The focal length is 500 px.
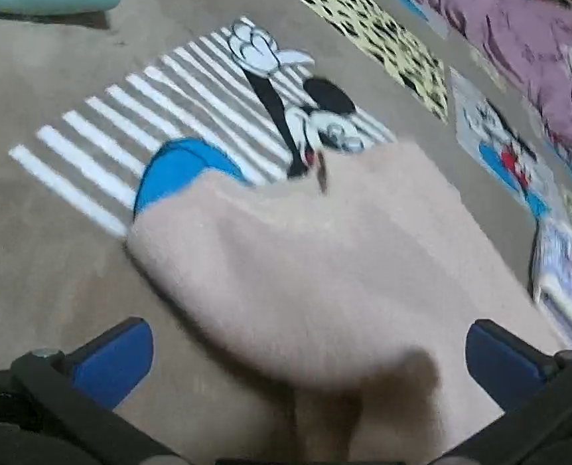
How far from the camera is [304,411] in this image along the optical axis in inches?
8.89

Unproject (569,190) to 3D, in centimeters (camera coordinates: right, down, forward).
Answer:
(59.5, -8.2, 91.8)

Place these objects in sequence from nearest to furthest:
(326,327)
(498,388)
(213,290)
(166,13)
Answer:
(498,388) → (326,327) → (213,290) → (166,13)

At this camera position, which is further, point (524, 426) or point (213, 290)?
point (213, 290)

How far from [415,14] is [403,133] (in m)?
0.59

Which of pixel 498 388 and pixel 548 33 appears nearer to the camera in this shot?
pixel 498 388

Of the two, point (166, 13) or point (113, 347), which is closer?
point (113, 347)

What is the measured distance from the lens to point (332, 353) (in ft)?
0.60

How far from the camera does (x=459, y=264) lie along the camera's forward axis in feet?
1.06

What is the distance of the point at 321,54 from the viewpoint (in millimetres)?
526

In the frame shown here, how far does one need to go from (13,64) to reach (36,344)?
17.0 centimetres

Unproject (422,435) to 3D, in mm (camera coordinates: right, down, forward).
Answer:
(47, 72, 159)

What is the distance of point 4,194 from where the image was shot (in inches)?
8.05

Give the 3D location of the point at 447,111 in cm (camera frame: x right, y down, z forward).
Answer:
(23.4, -17.5, 67.8)

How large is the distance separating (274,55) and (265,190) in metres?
0.22

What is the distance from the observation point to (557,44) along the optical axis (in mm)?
1280

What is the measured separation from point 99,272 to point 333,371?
0.11 m

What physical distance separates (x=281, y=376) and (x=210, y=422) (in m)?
0.04

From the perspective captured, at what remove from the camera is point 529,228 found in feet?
1.99

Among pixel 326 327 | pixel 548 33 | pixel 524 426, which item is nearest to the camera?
pixel 524 426

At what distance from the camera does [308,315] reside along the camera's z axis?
19.4cm

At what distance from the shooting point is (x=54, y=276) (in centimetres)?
20.0

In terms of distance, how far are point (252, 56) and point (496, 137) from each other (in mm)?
519
